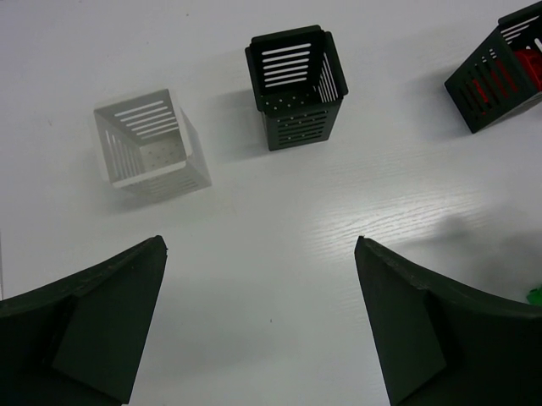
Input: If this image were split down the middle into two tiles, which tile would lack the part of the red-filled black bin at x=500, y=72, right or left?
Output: Left.
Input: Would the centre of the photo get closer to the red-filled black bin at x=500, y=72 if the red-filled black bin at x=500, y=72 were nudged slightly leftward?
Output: Yes.
